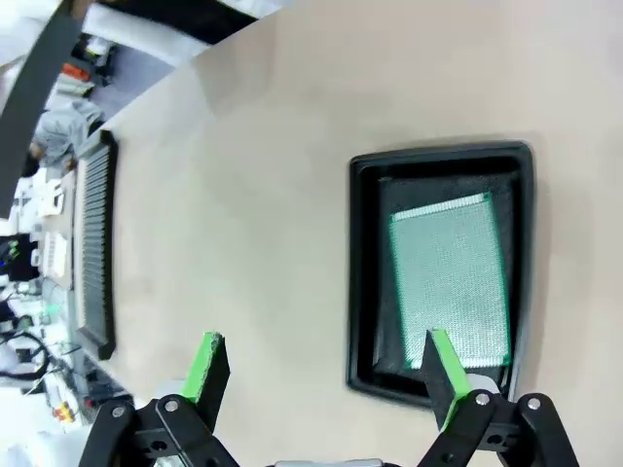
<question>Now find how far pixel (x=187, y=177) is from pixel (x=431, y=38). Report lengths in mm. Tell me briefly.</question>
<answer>Straight line: 356mm.</answer>
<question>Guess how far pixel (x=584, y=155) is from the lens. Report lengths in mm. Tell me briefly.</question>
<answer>About 185mm from the camera.</answer>
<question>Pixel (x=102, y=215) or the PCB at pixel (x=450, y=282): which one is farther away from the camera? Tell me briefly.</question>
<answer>Probably pixel (x=102, y=215).</answer>
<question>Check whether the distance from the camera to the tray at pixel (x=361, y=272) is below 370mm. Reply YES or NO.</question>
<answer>YES</answer>
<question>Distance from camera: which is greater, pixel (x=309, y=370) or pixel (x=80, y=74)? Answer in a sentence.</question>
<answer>Pixel (x=80, y=74) is further.</answer>
